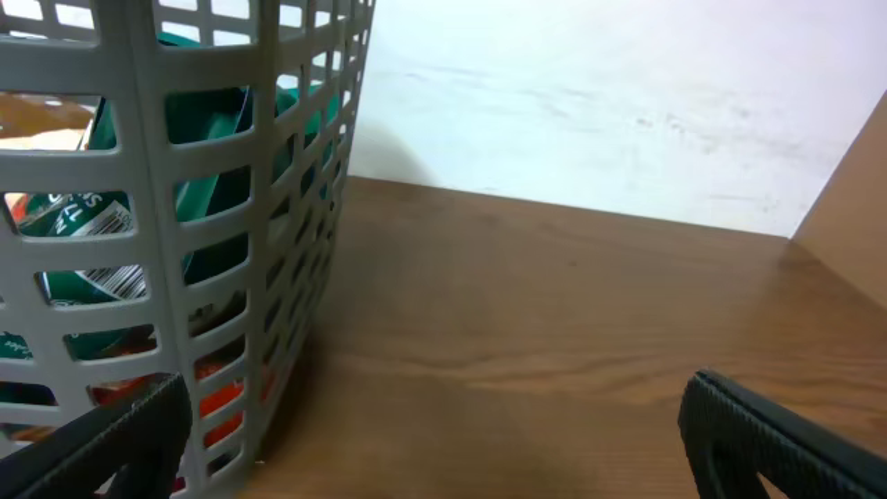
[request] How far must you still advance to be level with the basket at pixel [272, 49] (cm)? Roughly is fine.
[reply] 6 cm.
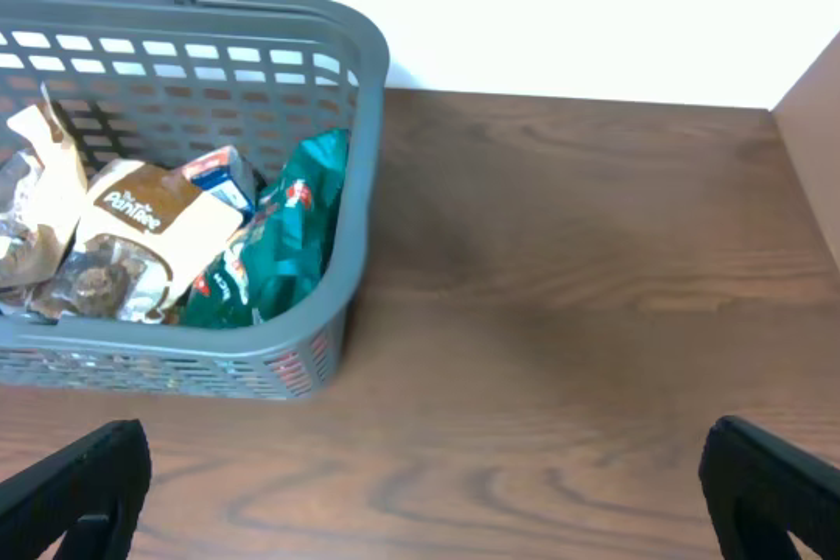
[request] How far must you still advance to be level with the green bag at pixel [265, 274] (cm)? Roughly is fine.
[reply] 28 cm.
